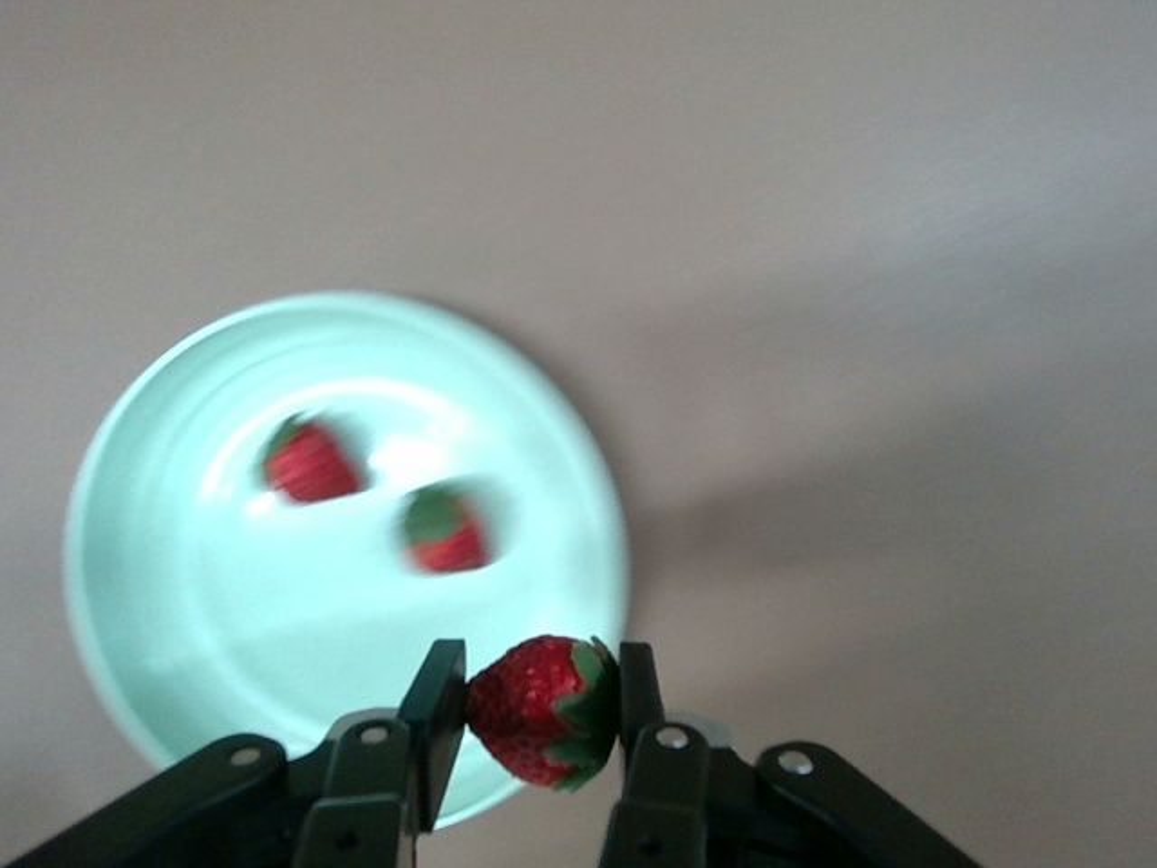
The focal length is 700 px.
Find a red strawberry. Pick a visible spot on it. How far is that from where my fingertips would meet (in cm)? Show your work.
Where the fingertips would meet: pixel (540, 706), depth: about 16.4 cm
Red strawberry: pixel (545, 704), depth: about 13.6 cm
Ahead = object depth - fingertip depth = 13.6 - 16.4 = -2.8 cm
Right of the fingertips: about 0.3 cm
Down from the fingertips: about -1.1 cm
Total distance = sqrt(ahead^2 + right^2 + down^2) = sqrt((-2.8)^2 + 0.3^2 + (-1.1)^2) = 3.0 cm
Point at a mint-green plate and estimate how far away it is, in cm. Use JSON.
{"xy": [235, 606], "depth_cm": 27.1}
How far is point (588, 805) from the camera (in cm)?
27.9
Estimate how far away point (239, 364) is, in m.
0.26
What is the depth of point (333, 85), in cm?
25.8
